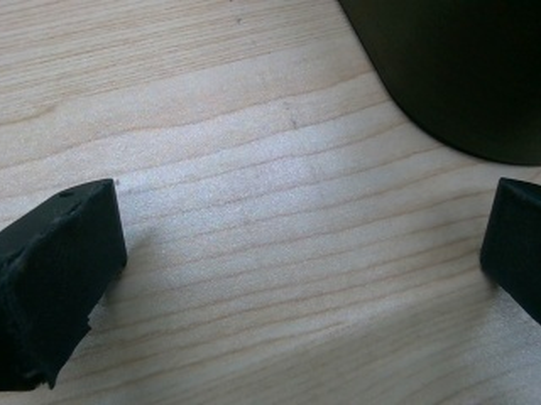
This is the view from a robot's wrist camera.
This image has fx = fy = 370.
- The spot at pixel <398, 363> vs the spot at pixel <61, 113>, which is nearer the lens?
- the spot at pixel <398, 363>
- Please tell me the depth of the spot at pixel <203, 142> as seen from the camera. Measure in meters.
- ~0.108m
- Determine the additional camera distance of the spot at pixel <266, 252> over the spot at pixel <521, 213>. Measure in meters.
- ~0.024m
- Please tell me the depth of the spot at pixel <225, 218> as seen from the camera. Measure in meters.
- ~0.099m
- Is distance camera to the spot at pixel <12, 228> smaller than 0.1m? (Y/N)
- Y
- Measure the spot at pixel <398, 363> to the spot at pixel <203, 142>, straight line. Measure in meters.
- ~0.077m
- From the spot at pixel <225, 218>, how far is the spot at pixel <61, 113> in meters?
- ~0.062m
